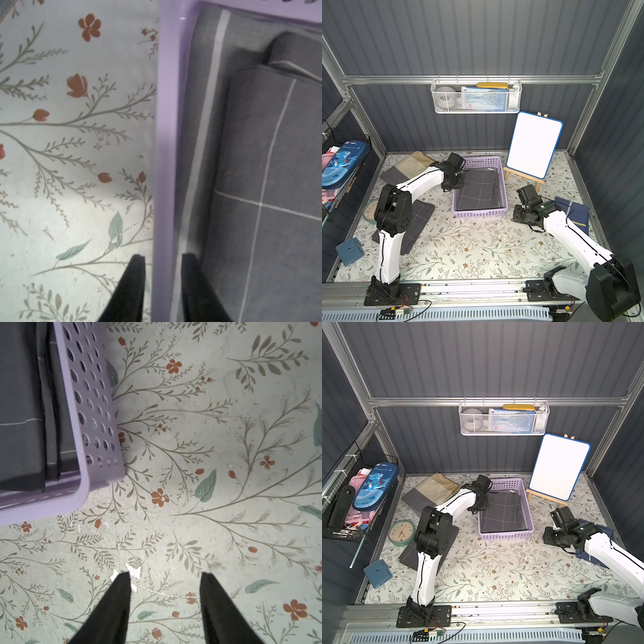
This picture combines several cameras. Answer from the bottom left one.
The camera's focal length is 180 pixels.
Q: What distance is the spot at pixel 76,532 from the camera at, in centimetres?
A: Its depth is about 22.3 centimetres.
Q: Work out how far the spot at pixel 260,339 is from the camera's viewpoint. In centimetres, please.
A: That's 16.3 centimetres.
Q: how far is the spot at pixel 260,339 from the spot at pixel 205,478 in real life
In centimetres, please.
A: ~13.2 centimetres
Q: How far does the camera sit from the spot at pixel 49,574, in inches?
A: I'd estimate 9.3 inches.
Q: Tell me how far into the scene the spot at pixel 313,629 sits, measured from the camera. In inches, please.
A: I'd estimate 6.5 inches.
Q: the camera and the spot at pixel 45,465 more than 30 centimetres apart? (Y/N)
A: N
